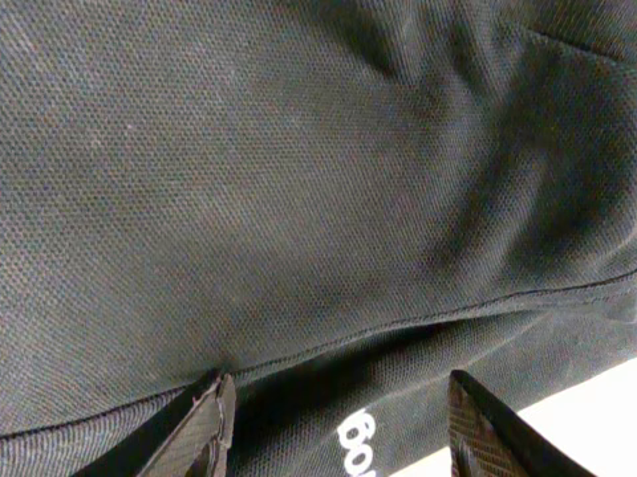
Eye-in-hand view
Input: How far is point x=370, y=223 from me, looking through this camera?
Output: approximately 10.8 cm
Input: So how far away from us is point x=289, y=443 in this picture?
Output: approximately 11.2 cm
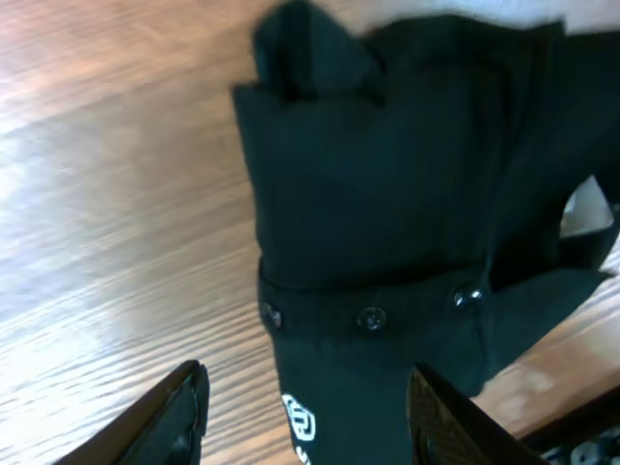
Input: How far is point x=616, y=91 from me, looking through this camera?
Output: approximately 22.5 cm
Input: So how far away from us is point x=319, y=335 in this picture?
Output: approximately 20.0 cm
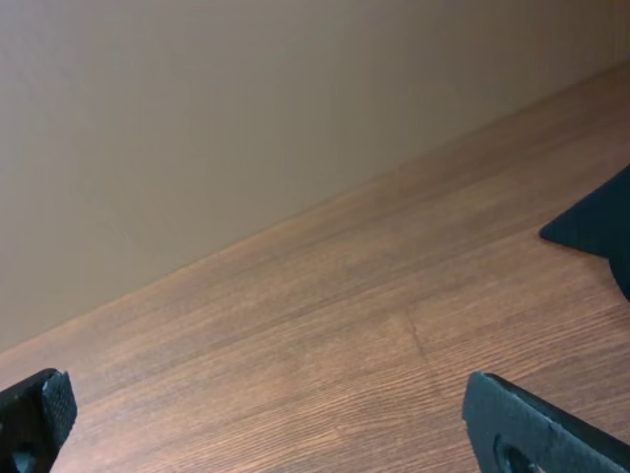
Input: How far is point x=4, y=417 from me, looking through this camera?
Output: approximately 6.7 cm
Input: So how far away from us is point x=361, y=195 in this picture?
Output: approximately 59.0 cm
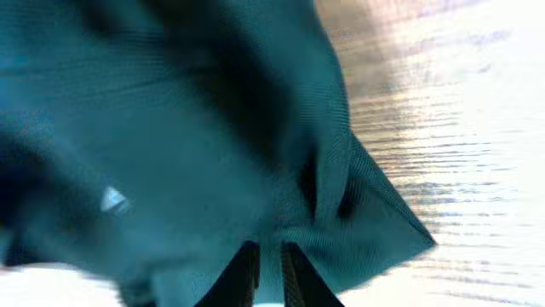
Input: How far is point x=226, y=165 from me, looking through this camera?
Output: approximately 10.6 cm
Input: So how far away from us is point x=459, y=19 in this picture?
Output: approximately 7.3 cm
